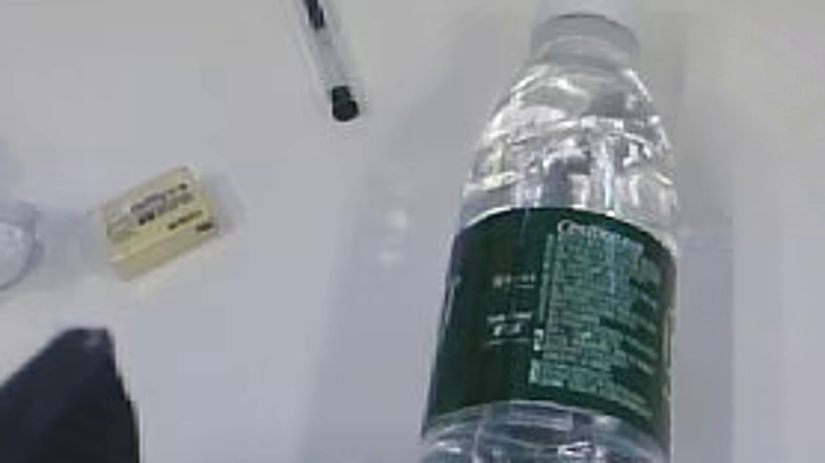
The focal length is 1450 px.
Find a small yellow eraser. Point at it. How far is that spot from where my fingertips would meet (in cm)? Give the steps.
Where the fingertips would meet: at (502, 368), depth ≈ 12.1 cm
Small yellow eraser: at (164, 218), depth ≈ 42.9 cm
Ahead = object depth - fingertip depth = 42.9 - 12.1 = 30.8 cm
Right of the fingertips ≈ -10.2 cm
Down from the fingertips ≈ 2.0 cm
Total distance = √(ahead² + right² + down²) = √(30.8² + (-10.2)² + 2.0²) = 32.5 cm
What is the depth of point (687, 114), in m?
0.457
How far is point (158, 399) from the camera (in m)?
0.407
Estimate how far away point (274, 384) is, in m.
0.408
